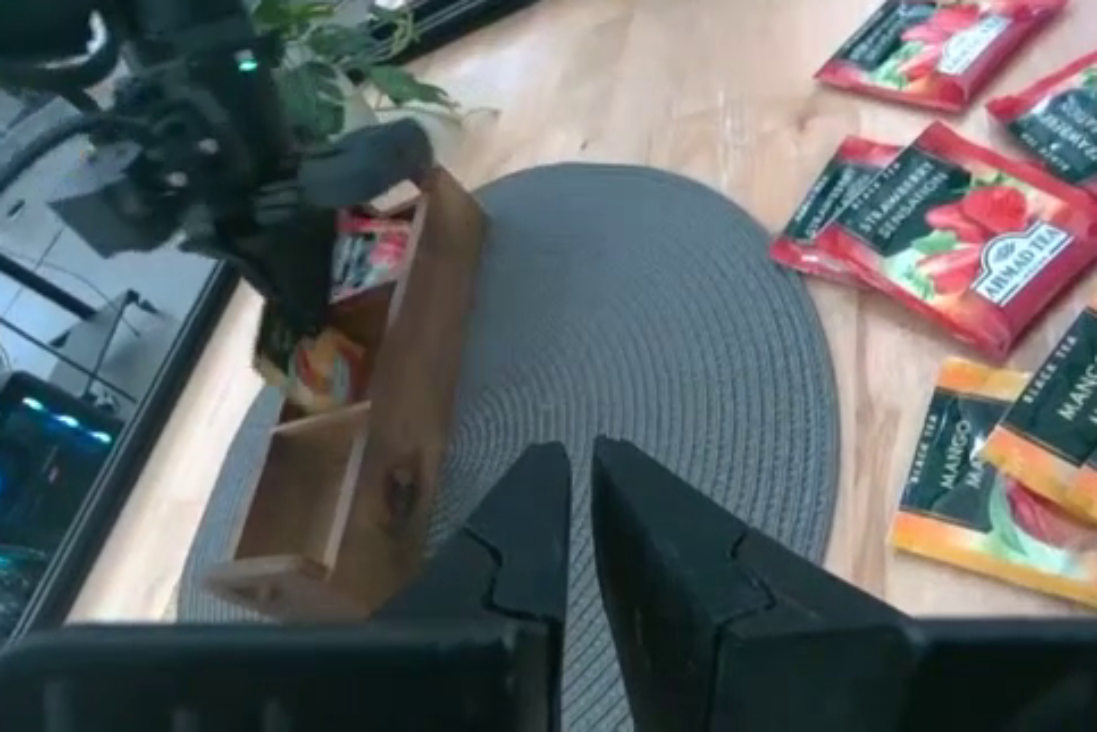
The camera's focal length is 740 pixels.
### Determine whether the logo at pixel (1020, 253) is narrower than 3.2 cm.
Yes.

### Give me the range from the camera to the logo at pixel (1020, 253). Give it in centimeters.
24.0

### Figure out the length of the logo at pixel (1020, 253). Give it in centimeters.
3.1

